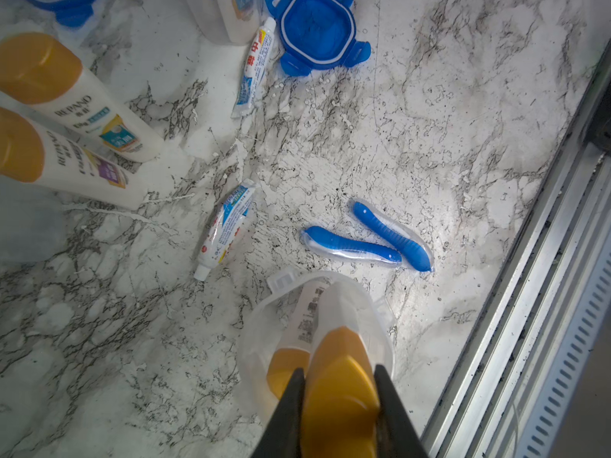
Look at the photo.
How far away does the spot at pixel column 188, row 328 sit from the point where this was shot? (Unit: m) 0.257
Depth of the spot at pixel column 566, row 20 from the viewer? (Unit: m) 0.305
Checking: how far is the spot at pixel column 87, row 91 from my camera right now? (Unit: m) 0.182
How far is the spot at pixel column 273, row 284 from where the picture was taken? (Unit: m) 0.264
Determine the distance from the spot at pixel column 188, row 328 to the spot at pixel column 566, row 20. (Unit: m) 0.573
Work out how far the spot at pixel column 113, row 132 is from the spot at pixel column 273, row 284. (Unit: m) 0.175
